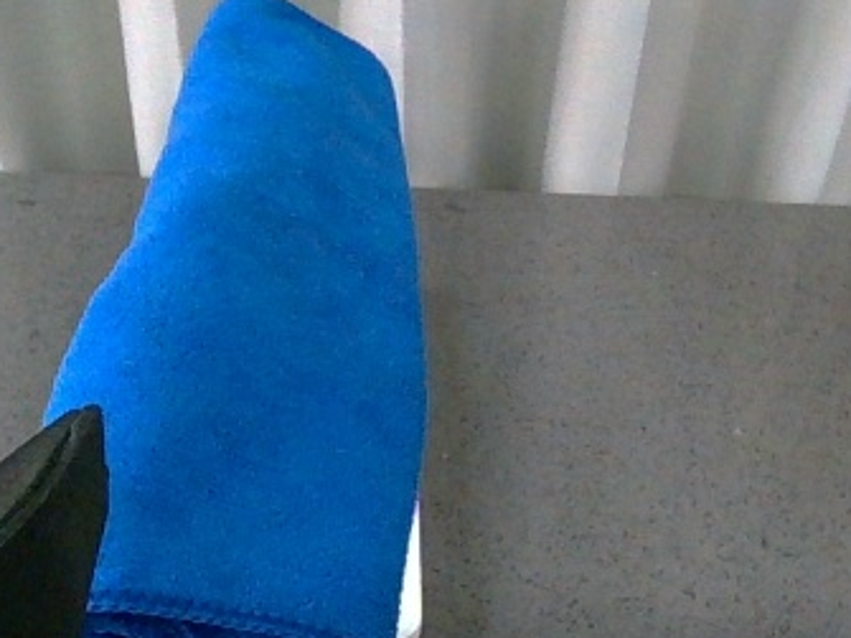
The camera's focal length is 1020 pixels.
<question>What's the straight-line gap from fingertip to the towel at 270,352 (cm)?</question>
<answer>21.9cm</answer>
